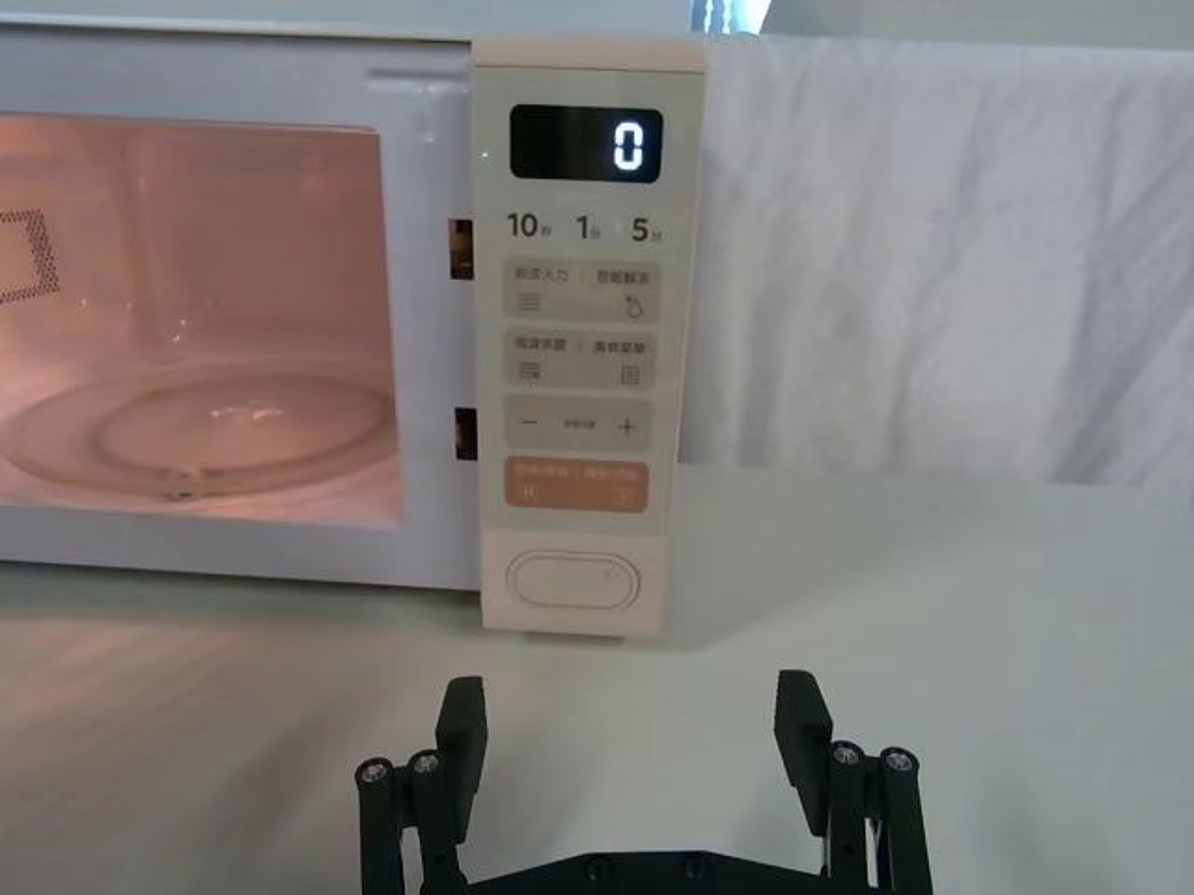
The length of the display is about 2.1 in.
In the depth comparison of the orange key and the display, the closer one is the display.
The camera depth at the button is 12.7 in.
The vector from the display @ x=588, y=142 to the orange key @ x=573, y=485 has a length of 5.2 in.
